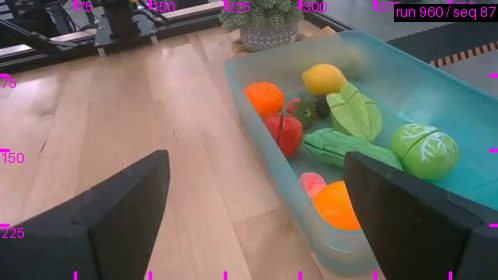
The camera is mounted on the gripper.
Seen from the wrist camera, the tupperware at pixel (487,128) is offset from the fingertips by 21.3 cm to the right.
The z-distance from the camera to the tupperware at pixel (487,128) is 26.3 cm.
